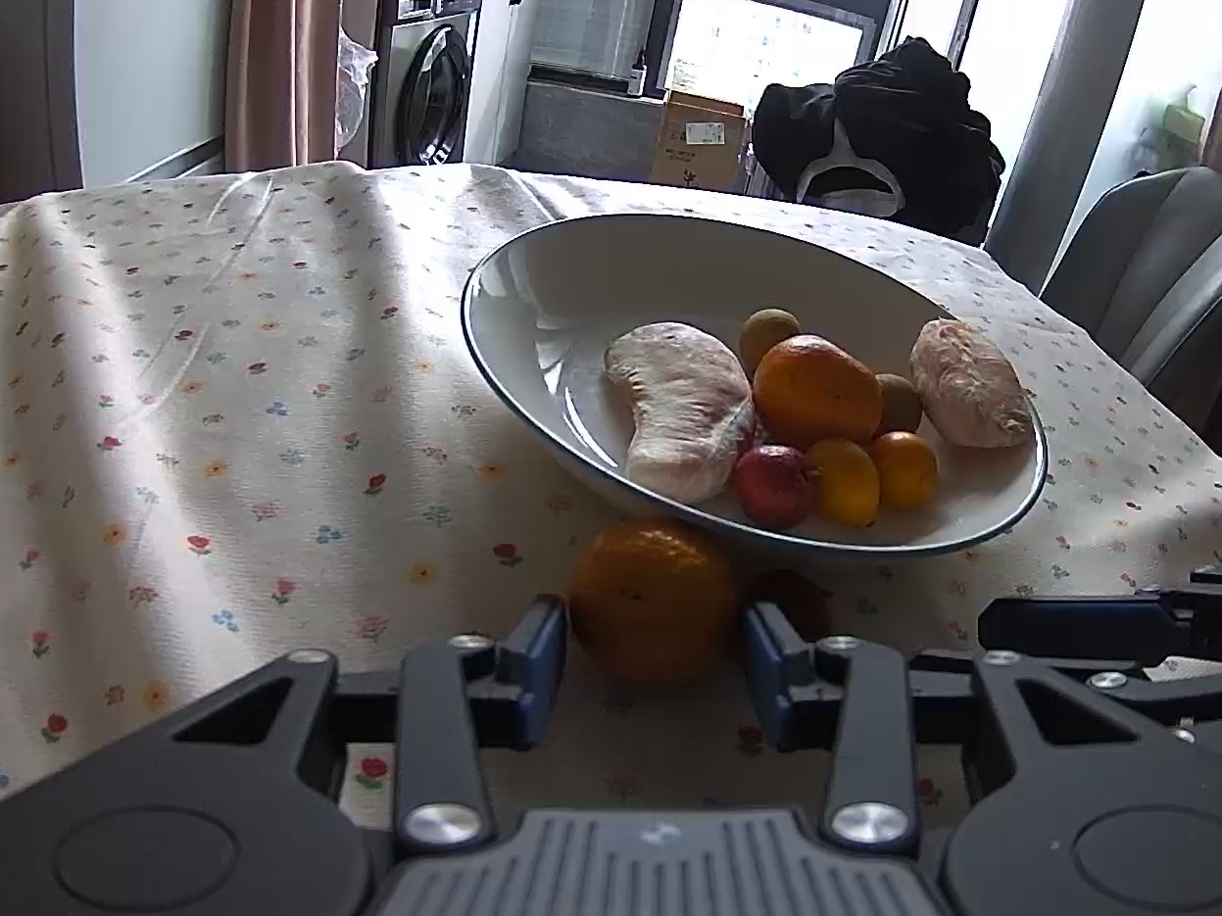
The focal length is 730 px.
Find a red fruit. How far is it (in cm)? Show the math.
Position in the image: (772, 479)
Edges: (733, 487), (816, 487)
Size in pixels = 816 − 733 = 83 px
Actual size ≈ 2.4 cm
Depth = focal length × actual size / size in pixels = 730 × 2.4 / 83 = 21.1 cm
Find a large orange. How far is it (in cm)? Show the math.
Position in the image: (815, 391)
Edges: (753, 397), (879, 385)
Size in pixels = √((879 − 753)² + (397 − 385)²) = 127 px
Actual size ≈ 4.3 cm
Depth = focal length × actual size / size in pixels = 730 × 4.3 / 127 = 24.7 cm
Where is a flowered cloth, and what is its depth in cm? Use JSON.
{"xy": [189, 431], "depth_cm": 20.2}
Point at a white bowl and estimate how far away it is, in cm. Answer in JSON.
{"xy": [544, 307], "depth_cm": 26.3}
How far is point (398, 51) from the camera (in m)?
1.397
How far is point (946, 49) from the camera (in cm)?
170.8
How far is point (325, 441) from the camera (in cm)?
21.4
